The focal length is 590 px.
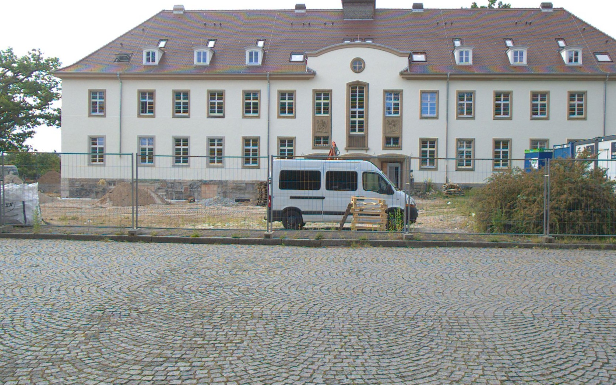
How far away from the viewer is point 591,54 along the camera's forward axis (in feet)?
161

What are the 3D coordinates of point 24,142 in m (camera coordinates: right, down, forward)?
(-37.33, -6.24, 79.22)

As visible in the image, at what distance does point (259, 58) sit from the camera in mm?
50462

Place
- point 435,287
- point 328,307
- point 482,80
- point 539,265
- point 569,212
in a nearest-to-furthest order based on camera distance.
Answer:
1. point 328,307
2. point 435,287
3. point 539,265
4. point 569,212
5. point 482,80

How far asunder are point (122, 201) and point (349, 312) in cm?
3373

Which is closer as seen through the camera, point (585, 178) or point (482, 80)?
point (585, 178)

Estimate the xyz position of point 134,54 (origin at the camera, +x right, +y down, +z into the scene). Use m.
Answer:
(-15.35, -11.59, 52.73)

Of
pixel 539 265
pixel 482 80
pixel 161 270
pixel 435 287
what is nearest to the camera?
pixel 435 287

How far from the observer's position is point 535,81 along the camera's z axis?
4759 cm

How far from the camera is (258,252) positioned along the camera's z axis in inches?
495

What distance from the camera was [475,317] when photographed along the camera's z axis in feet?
21.4

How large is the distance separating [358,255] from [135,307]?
6003mm

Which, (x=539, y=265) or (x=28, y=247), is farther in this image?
(x=28, y=247)

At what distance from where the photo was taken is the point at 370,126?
4881 cm

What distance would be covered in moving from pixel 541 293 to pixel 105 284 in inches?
238

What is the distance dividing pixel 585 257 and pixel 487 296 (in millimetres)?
5044

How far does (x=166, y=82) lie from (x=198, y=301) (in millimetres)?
45190

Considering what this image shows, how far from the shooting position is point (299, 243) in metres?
14.9

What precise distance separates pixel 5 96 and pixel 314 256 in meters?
72.3

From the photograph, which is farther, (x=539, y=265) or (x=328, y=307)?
(x=539, y=265)

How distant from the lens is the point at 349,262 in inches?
422

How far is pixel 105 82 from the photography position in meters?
50.6

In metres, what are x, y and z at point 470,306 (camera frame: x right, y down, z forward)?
(1.98, 1.33, 7.23)
